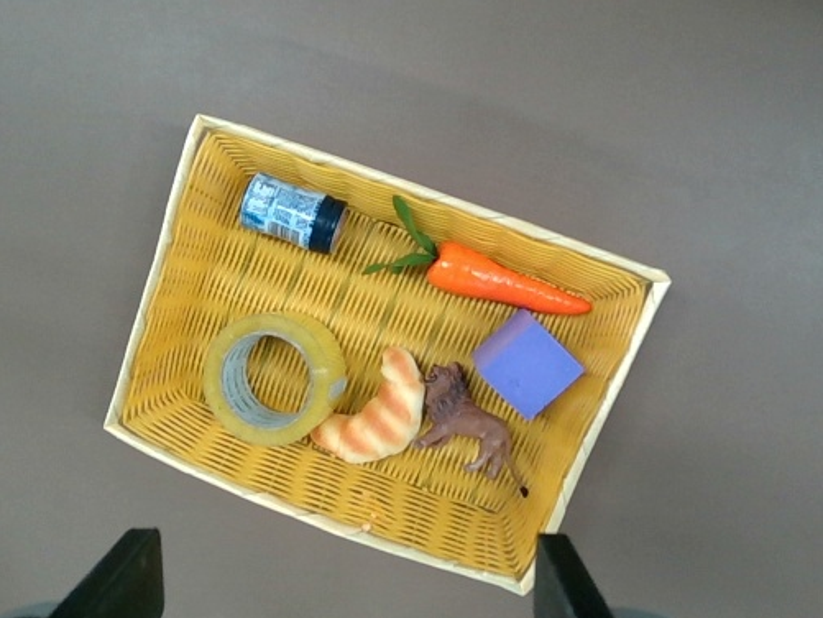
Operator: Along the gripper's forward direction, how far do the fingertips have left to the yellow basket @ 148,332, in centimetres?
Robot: 37.4 cm
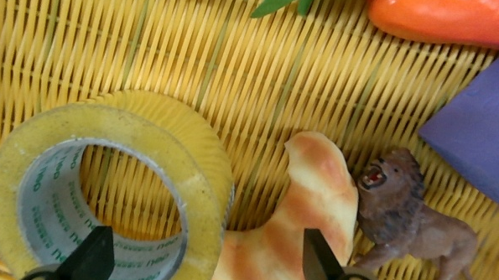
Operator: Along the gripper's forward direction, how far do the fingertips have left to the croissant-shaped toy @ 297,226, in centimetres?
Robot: 1.4 cm
